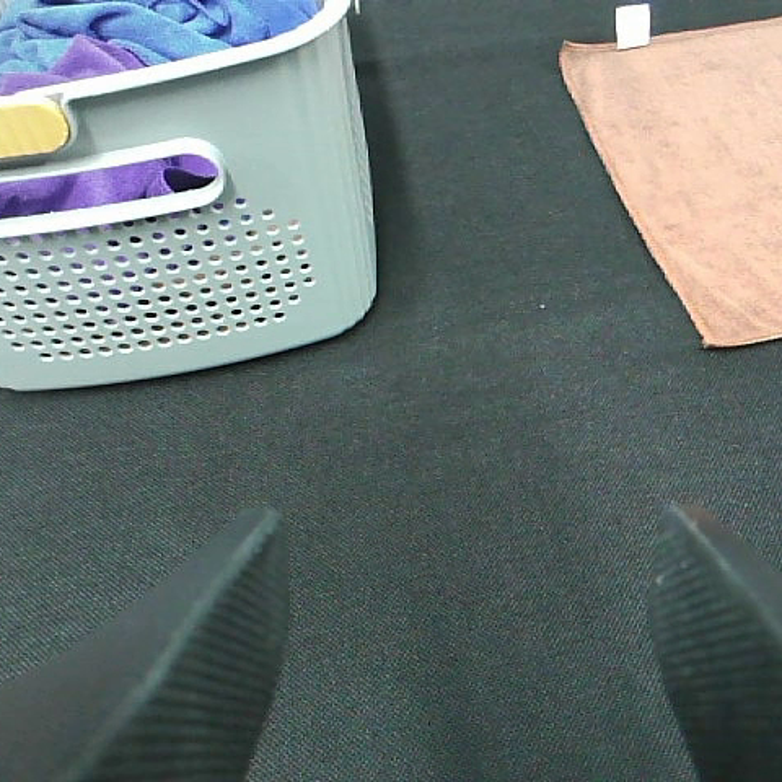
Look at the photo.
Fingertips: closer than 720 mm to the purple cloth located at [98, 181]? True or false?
True.
